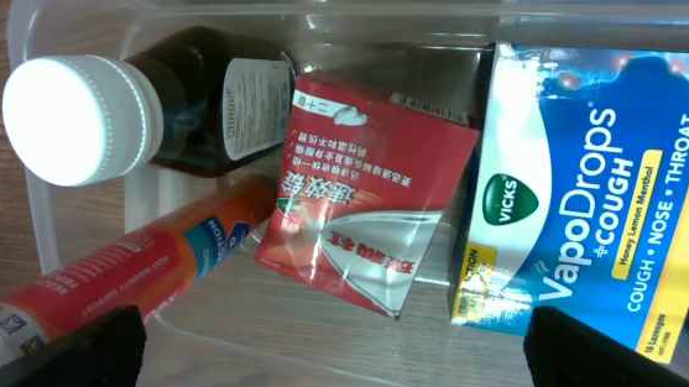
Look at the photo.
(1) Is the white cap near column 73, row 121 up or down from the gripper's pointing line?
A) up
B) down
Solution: A)
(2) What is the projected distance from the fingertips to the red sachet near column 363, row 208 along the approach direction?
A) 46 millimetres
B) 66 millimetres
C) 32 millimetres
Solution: B)
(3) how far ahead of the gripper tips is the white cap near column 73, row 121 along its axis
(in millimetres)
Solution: 12 millimetres
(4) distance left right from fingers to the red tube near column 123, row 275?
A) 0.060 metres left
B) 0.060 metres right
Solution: A)
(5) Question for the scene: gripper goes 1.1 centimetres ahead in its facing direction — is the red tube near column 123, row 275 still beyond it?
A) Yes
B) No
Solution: A)
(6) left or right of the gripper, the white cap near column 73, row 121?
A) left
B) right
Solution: A)
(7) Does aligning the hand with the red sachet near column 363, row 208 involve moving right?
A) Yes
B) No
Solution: A)
